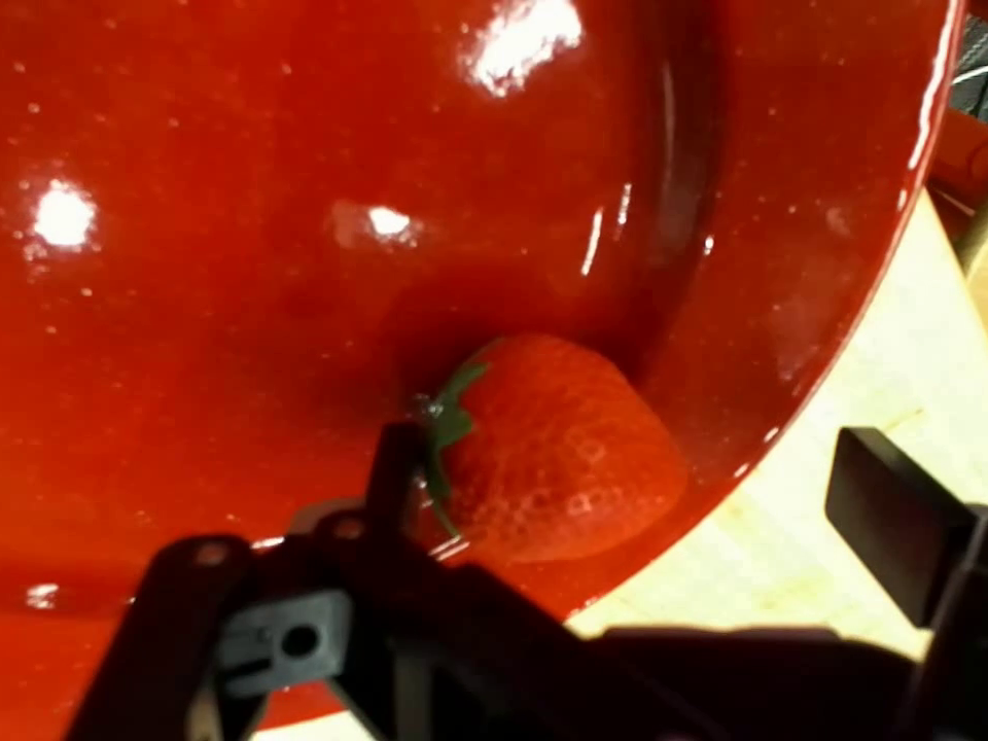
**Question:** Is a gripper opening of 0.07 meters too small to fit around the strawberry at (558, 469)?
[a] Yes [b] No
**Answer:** [b]

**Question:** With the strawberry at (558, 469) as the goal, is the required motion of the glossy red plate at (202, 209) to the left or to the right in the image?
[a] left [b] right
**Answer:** [b]

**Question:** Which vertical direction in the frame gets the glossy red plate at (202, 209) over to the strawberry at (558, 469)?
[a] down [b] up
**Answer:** [a]

